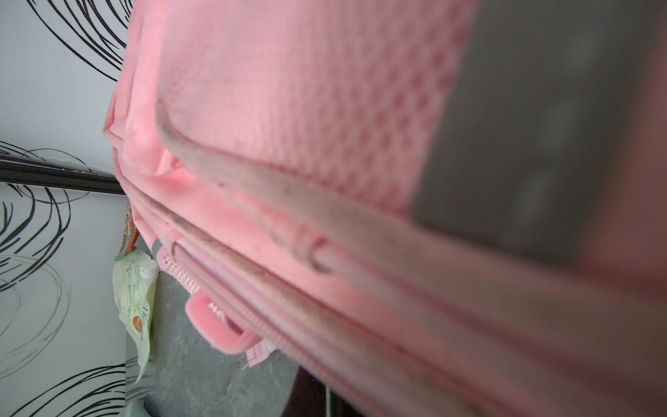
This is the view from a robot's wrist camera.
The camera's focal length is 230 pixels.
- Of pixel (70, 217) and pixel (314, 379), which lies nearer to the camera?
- pixel (314, 379)
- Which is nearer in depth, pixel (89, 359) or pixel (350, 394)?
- pixel (350, 394)
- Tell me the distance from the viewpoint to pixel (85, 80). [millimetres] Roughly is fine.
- 436 mm
